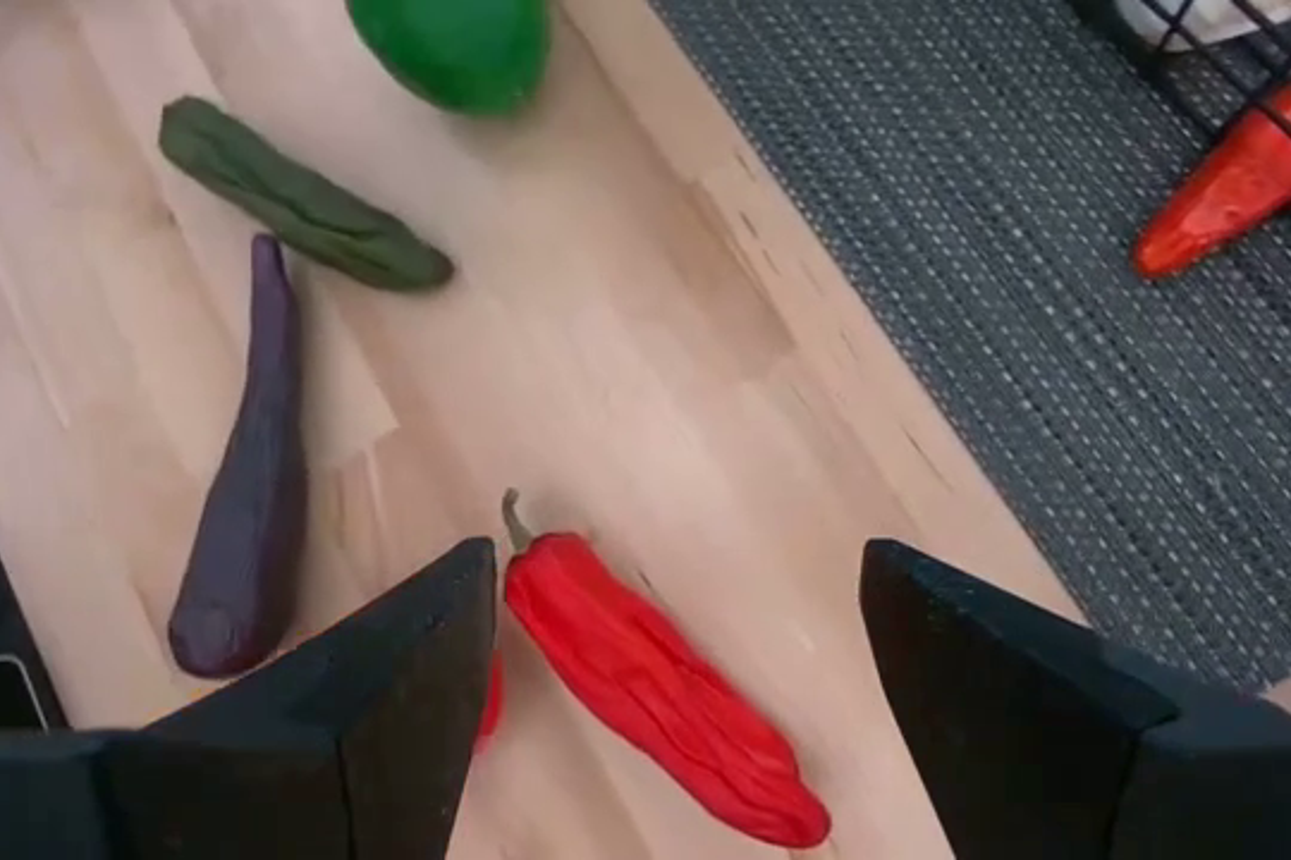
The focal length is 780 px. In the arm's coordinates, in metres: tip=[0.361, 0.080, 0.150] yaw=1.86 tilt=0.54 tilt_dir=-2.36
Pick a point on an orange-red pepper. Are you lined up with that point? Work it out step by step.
Orange-red pepper: pixel (625, 660)
Going straight down, the gripper lands at: (777, 540)
Error right in the image ≈ -0.046 m
Error up in the image ≈ -0.038 m
Image right, in the arm's axes = (cos(yaw), sin(yaw)) = (cos(1.86), sin(1.86)) = (-0.285, 0.958)
Image up, in the arm's axes = (-sin(yaw), cos(yaw)) = (-0.958, -0.285)
Move = error right * image right + error up * image up = -0.046 * (-0.285, 0.958) + (-0.038) * (-0.958, -0.285) = (0.050, -0.033) m
New position = tip + move = (0.361, 0.080) + (0.050, -0.033) = (0.411, 0.047) m
Length of the move = sqrt(0.050^2 + (-0.033)^2) = 0.060 m
Lined up (within 0.02 m)? 0.060 >= 0.02, so no
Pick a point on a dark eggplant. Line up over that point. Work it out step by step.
Dark eggplant: pixel (230, 617)
Going straight down, the gripper lands at: (777, 540)
Error right in the image ≈ -0.185 m
Error up in the image ≈ -0.027 m
Image right, in the arm's axes = (cos(yaw), sin(yaw)) = (cos(1.86), sin(1.86)) = (-0.285, 0.958)
Image up, in the arm's axes = (-sin(yaw), cos(yaw)) = (-0.958, -0.285)
Move = error right * image right + error up * image up = -0.185 * (-0.285, 0.958) + (-0.027) * (-0.958, -0.285) = (0.079, -0.170) m
New position = tip + move = (0.361, 0.080) + (0.079, -0.170) = (0.440, -0.090) m
Length of the move = sqrt(0.079^2 + (-0.170)^2) = 0.187 m
Already lined up (within 0.02 m)? 0.187 >= 0.02, so no
